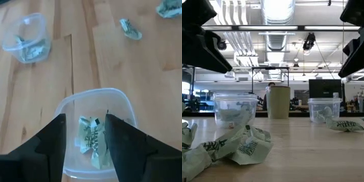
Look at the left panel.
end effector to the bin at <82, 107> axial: 4.9 inches
